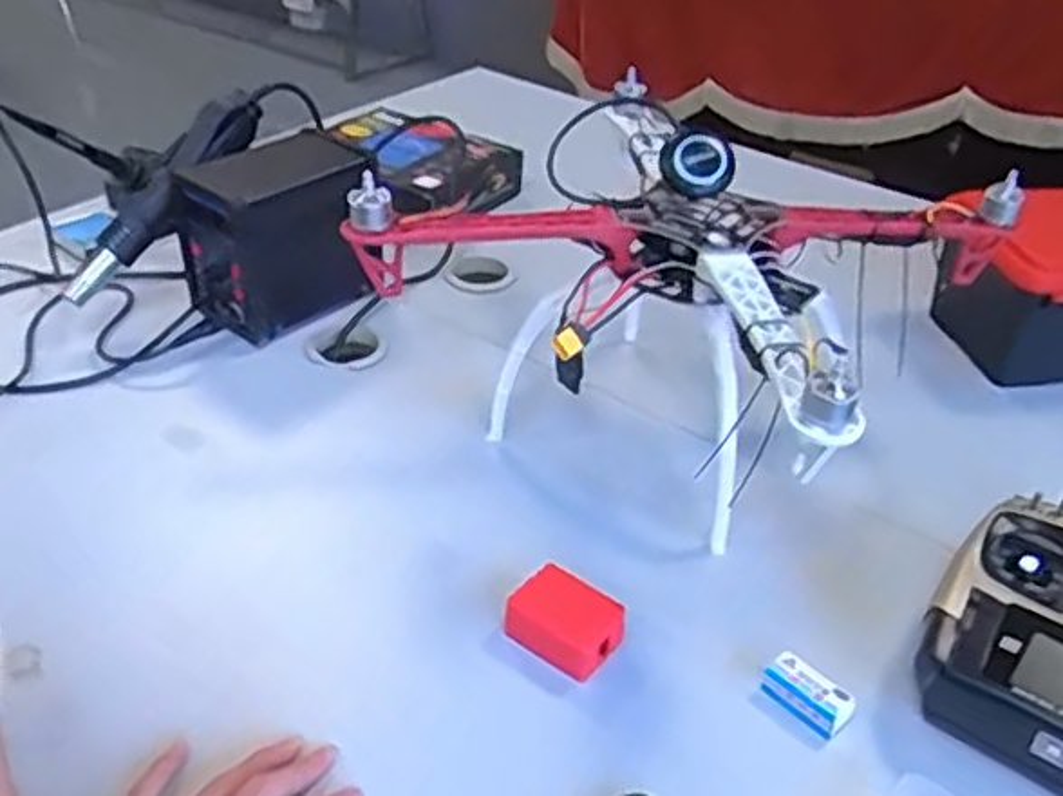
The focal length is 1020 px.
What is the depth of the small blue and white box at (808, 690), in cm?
60.6
